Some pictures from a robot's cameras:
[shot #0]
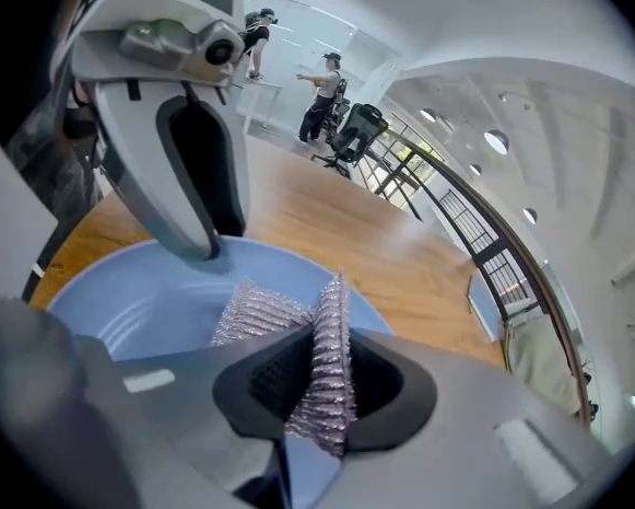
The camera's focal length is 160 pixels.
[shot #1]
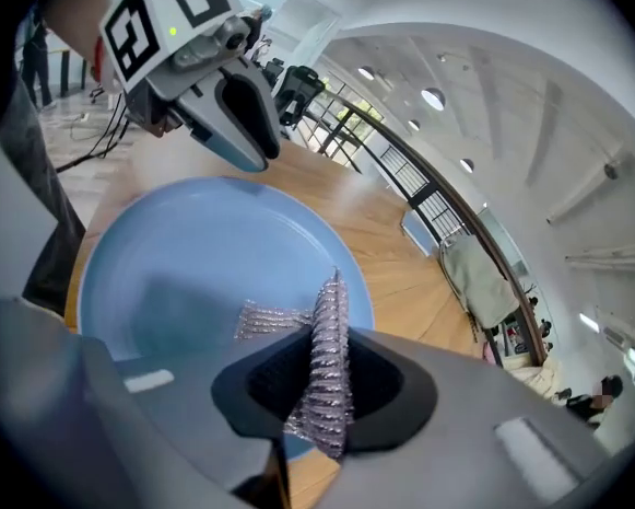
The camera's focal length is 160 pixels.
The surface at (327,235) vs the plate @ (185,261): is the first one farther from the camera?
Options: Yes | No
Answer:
Yes
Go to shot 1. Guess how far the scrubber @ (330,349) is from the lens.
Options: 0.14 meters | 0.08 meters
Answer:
0.08 meters
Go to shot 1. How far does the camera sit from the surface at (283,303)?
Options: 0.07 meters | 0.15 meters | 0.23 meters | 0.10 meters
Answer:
0.15 meters
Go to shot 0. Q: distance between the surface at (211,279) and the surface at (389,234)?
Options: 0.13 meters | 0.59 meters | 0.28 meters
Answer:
0.28 meters
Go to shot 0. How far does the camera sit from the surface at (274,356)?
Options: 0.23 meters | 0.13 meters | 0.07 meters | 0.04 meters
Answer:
0.07 meters
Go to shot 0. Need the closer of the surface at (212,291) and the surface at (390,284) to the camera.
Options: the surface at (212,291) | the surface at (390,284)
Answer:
the surface at (212,291)
